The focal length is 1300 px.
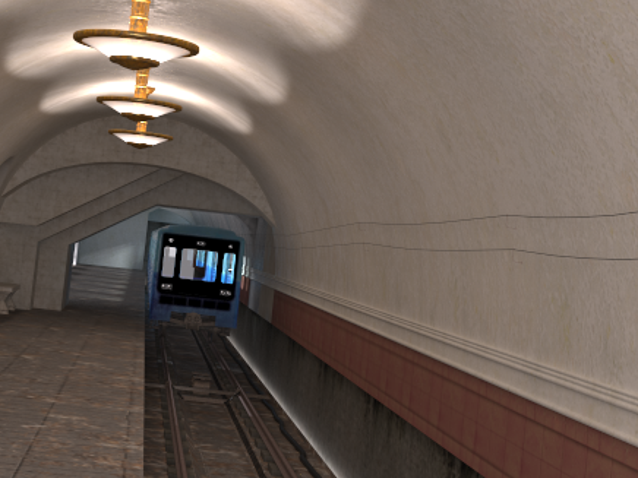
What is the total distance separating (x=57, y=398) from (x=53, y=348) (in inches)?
207

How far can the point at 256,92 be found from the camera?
16035 mm

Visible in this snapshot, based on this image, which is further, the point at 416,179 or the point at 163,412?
the point at 163,412

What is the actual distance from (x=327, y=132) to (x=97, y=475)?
19.8 feet

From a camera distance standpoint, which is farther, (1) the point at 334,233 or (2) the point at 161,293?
(2) the point at 161,293

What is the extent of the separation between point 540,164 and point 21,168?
17.5 metres

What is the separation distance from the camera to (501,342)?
9.55 meters

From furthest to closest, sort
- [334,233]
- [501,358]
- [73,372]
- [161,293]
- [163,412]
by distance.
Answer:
[161,293] > [163,412] > [334,233] > [73,372] > [501,358]

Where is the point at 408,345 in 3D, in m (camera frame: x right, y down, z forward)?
(0.84, 1.00, 12.53)

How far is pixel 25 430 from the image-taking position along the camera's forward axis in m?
11.0

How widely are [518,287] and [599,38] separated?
3098 mm

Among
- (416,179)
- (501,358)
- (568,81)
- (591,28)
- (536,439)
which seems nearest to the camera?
(591,28)

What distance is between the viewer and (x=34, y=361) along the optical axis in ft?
53.8

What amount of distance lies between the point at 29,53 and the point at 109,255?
47954mm

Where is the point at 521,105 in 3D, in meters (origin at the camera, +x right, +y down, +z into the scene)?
(1.20, -0.80, 7.85)

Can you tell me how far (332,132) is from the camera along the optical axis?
14.1 metres

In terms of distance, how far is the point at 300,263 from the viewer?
21.5 meters

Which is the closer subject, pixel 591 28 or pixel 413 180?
pixel 591 28

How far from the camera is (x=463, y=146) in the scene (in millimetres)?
9545

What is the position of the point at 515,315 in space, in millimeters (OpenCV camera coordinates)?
(1348, 517, 9192)

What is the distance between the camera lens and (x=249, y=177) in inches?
969

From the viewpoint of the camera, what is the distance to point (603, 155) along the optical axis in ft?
22.8

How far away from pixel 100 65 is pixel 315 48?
239 inches
